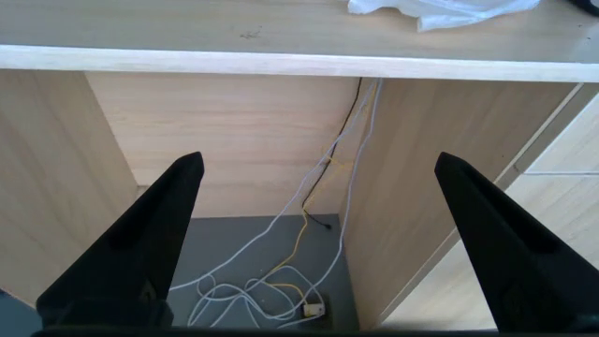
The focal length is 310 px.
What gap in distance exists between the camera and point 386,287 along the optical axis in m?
0.791

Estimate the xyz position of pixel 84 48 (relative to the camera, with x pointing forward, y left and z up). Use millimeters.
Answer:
(226, 160, 97)

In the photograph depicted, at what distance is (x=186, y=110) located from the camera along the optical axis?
0.838 metres

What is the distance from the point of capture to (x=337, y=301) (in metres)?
1.043

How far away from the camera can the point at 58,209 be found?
662mm

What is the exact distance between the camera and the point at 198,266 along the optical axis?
42.56 inches

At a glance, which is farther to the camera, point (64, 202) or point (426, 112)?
point (64, 202)

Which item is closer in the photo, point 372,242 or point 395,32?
point 395,32

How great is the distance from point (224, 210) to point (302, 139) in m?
0.452

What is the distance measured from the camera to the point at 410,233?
25.82 inches

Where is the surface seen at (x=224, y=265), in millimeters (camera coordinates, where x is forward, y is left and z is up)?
(1089, 264, -313)

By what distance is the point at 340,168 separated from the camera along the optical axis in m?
1.049

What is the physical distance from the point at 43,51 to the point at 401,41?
0.287m

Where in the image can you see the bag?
[440, 11]

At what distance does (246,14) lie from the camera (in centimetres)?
28.3

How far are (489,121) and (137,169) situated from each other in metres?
0.973

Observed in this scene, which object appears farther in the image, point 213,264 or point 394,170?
point 213,264

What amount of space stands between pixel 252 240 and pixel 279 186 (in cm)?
23.1
